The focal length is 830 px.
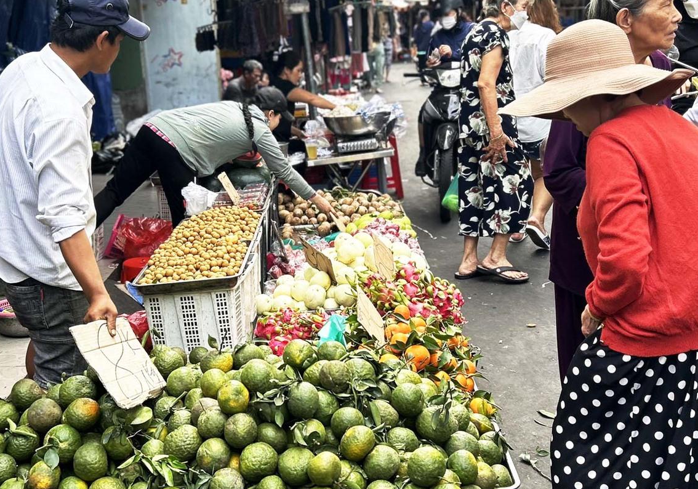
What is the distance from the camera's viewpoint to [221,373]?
9.52 ft

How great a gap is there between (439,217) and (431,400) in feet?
19.3

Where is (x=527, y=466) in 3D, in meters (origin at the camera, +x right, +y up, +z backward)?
(0.83, -1.04, -3.99)

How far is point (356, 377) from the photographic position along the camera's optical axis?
9.37 ft

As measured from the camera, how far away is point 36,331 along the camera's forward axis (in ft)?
10.7

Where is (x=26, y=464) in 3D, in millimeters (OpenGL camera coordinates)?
(-1073, -730, -2668)

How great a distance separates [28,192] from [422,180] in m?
7.32

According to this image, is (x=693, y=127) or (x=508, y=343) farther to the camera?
(x=508, y=343)

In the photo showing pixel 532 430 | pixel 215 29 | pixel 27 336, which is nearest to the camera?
pixel 532 430

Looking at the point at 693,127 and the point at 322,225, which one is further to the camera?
the point at 322,225

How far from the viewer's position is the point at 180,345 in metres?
4.16

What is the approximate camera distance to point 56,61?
297 cm

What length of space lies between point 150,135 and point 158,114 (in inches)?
9.5

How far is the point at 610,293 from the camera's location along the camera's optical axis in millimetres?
2471

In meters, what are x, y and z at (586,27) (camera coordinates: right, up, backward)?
(0.73, 0.67, -2.61)

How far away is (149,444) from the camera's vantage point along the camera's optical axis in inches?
103

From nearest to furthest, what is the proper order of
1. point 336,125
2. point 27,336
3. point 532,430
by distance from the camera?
point 532,430 < point 27,336 < point 336,125

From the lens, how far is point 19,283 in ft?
10.2

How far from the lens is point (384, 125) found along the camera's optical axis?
824 centimetres

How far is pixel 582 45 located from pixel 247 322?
2.46 metres

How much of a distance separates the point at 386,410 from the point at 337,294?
198 cm

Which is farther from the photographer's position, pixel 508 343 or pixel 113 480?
pixel 508 343

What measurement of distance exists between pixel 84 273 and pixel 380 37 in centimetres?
2806
